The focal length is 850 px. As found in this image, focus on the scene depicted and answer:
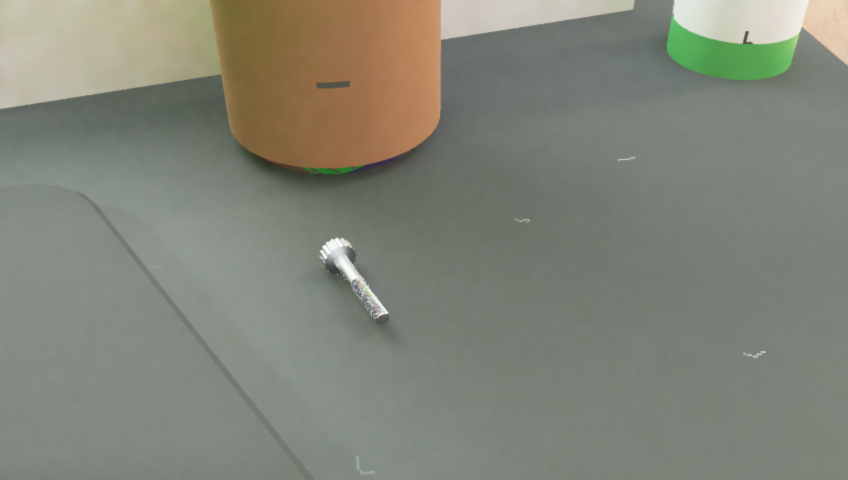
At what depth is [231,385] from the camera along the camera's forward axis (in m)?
0.191

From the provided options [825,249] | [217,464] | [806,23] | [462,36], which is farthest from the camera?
[806,23]

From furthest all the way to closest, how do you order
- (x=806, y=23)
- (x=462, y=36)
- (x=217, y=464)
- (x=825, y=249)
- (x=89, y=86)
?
(x=806, y=23), (x=462, y=36), (x=89, y=86), (x=825, y=249), (x=217, y=464)

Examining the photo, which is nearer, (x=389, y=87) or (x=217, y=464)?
(x=217, y=464)

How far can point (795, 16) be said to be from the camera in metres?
0.321

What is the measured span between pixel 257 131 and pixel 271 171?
1.6 cm

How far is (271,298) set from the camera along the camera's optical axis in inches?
9.04

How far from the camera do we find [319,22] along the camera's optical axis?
24.1 centimetres

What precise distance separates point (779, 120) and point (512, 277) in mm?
136

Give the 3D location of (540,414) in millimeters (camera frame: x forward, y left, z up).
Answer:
(197, -27, -40)

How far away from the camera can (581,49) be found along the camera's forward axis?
1.165 ft

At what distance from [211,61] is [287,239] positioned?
117mm

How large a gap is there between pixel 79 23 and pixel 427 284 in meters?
0.172

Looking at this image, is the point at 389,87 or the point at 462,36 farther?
the point at 462,36

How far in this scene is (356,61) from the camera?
250 millimetres

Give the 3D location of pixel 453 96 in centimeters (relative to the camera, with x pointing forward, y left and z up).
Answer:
(32.2, -1.1, 5.4)

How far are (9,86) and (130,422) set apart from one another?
7.26 inches

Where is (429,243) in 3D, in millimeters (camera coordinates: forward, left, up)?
(249, -2, -1)

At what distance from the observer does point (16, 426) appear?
0.596ft

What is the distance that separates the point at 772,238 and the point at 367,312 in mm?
122

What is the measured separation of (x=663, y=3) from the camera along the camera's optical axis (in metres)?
0.395

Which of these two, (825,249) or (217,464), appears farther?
(825,249)

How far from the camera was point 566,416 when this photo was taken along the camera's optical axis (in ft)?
0.644
